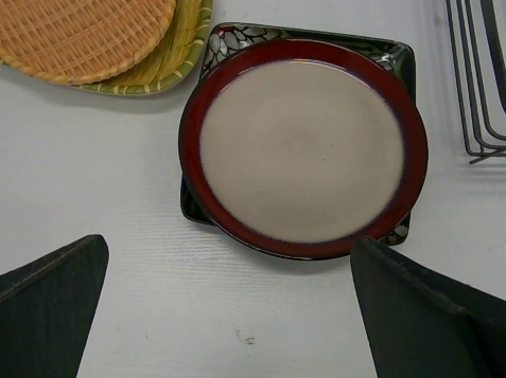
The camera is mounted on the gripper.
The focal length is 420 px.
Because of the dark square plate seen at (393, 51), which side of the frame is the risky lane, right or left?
Right.
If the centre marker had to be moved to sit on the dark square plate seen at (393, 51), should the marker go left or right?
Right.
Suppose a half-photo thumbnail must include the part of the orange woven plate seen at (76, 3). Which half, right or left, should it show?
Left.
